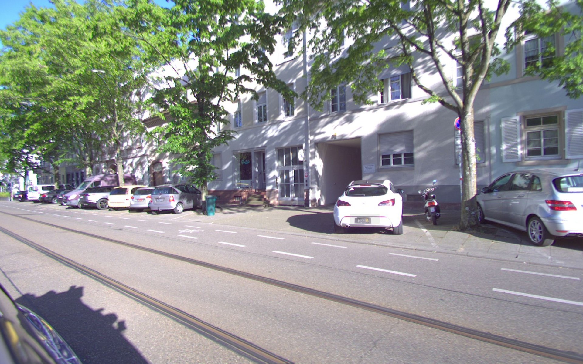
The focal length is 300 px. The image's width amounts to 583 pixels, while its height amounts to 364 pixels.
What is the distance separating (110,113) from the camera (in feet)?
70.1

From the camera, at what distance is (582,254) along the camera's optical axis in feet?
18.8

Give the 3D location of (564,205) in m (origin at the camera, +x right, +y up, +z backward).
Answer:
(5.49, -0.48, -5.99)

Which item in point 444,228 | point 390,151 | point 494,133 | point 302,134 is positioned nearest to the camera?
point 444,228

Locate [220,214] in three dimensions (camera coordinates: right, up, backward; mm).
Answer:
(-3434, -1691, -15654)

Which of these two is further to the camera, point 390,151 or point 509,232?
point 390,151

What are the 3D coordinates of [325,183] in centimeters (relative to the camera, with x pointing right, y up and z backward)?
(226, -13, -1757)

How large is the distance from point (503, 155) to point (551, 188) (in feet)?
18.3

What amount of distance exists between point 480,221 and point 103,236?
10.7 metres

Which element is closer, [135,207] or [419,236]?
[419,236]

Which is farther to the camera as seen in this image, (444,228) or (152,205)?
(152,205)

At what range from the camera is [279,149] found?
60.6 feet

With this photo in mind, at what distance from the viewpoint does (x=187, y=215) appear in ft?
51.4

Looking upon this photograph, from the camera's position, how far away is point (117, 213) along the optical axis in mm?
19503

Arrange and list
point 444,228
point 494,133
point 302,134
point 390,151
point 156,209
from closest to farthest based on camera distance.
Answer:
point 444,228, point 494,133, point 390,151, point 156,209, point 302,134

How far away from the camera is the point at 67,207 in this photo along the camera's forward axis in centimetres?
2305

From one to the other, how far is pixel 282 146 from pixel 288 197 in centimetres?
337

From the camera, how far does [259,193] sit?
19.5 metres

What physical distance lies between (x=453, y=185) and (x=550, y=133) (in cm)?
346

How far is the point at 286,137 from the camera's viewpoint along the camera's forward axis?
1783 cm

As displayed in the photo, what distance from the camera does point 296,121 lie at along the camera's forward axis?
56.9 ft

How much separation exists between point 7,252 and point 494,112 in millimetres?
15442

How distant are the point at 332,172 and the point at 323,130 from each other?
299 cm
